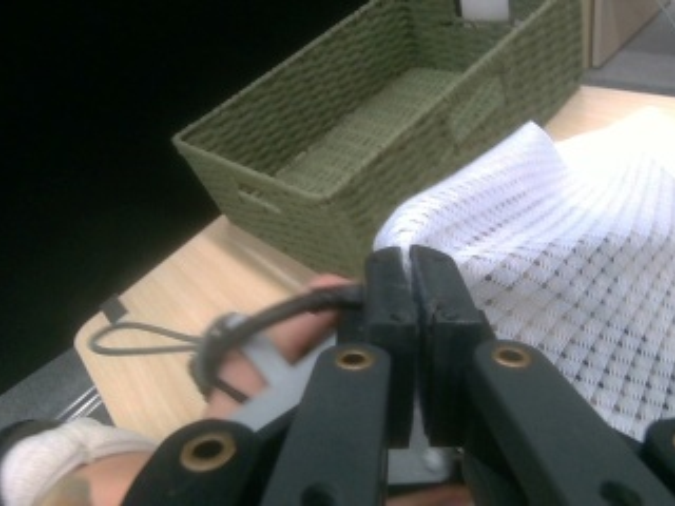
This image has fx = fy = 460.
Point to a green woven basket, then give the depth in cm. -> [338, 211], 34.4 centimeters
